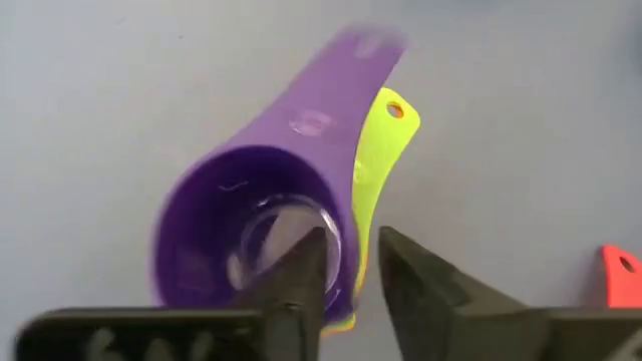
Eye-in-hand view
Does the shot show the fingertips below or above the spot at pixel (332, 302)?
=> above
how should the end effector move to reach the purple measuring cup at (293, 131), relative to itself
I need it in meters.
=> 0.022 metres left, 0.031 metres up, 0.028 metres forward
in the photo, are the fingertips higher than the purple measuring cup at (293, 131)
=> no
